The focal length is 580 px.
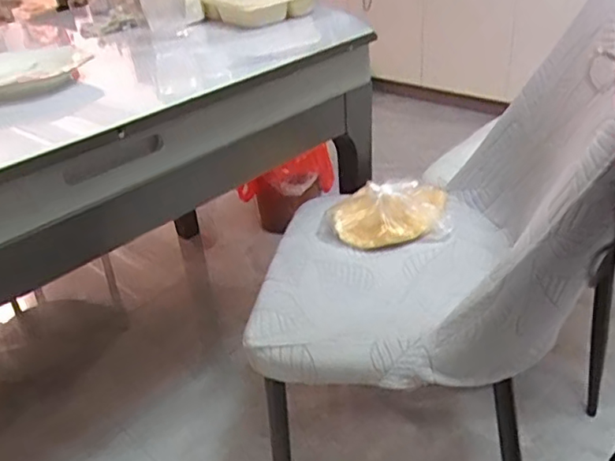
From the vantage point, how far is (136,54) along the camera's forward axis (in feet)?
3.230

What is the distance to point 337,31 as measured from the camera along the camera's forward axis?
1192mm

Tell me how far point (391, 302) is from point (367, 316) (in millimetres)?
45

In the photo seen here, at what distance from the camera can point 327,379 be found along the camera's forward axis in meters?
0.764

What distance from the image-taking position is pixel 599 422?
111.5 cm

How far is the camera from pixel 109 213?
2.544 ft

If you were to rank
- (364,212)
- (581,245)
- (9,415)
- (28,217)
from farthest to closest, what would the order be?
1. (9,415)
2. (364,212)
3. (28,217)
4. (581,245)

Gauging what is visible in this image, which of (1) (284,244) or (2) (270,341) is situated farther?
(1) (284,244)

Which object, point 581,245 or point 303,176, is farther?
point 303,176

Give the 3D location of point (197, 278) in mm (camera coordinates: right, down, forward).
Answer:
(-338, 146, 1778)

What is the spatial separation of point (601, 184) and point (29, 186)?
619 mm

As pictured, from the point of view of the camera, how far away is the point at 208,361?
1.412 m

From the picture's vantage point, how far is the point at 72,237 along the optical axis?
0.752 meters

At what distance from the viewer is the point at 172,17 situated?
1.085m

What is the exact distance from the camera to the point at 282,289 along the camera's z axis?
0.867 meters

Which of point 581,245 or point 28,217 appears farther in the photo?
point 28,217

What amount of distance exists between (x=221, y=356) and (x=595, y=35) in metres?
1.065

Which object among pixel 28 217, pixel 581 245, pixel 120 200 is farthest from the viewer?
pixel 120 200

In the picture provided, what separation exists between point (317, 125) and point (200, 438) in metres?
0.666

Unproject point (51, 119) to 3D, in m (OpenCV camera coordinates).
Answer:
(-0.370, -0.160, 0.837)

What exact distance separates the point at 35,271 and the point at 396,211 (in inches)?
20.89

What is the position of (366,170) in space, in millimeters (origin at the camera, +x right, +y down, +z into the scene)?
(119, -122, 1174)

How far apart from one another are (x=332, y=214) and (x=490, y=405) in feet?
1.787
